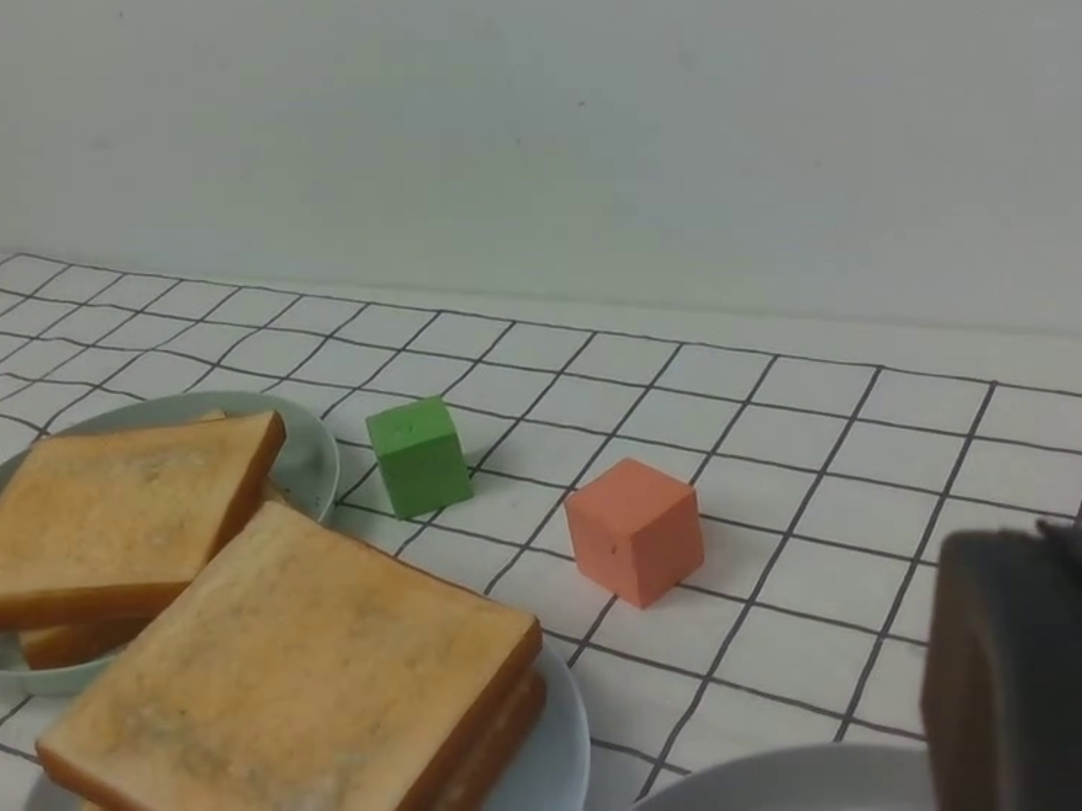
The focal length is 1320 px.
Width-wise, the green cube comes in at 3.5 cm.
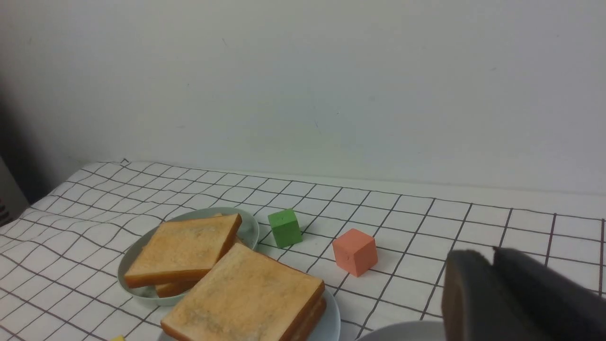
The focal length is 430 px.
Width-wise, the pink block comes in at 5.5 cm.
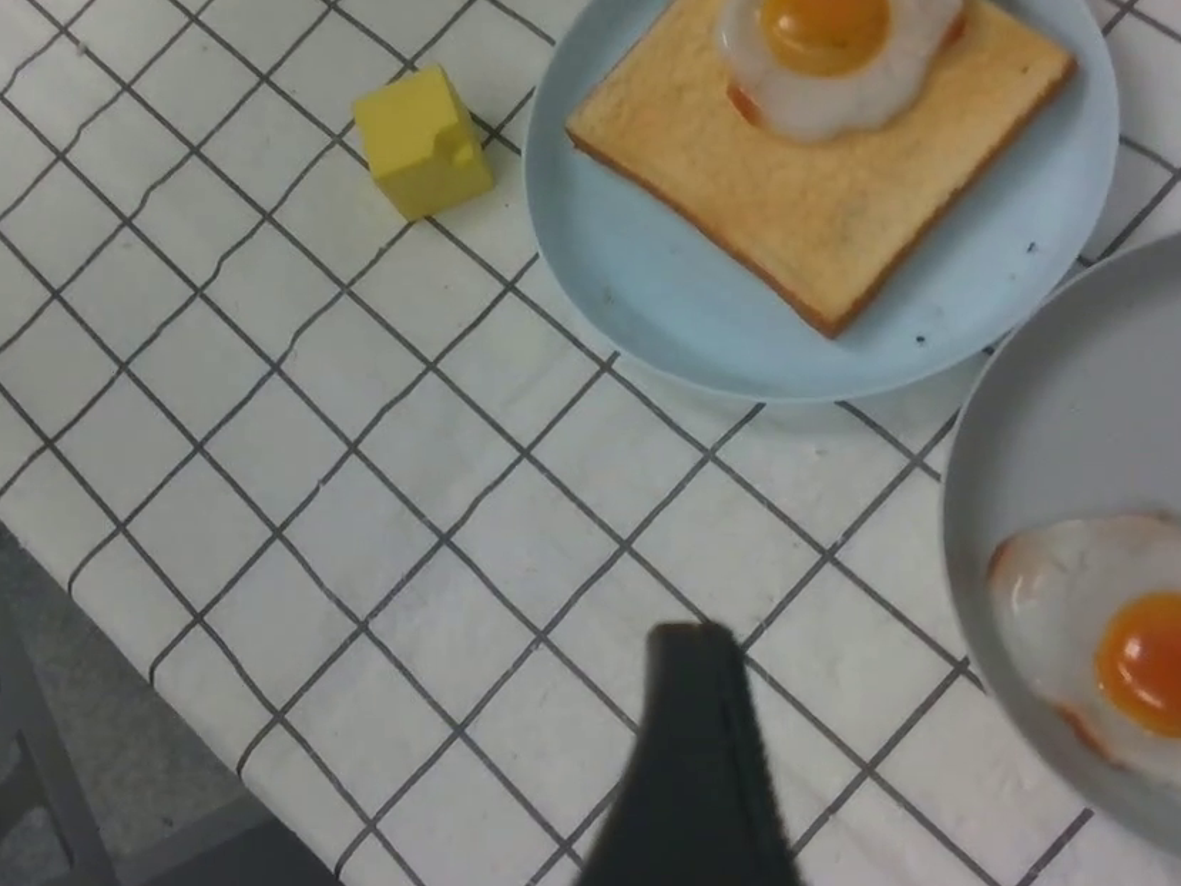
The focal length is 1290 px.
Width-wise, the yellow cube comes in at 3.9 cm.
